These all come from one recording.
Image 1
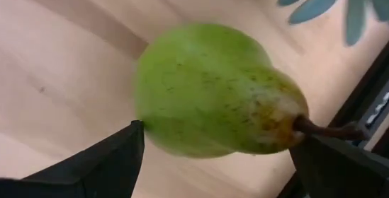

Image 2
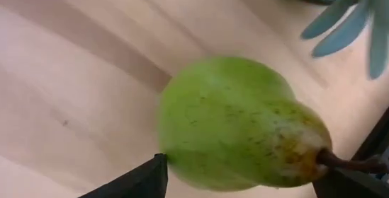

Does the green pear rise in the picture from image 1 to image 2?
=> No
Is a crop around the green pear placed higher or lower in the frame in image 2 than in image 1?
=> Lower
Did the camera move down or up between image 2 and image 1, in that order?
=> Down
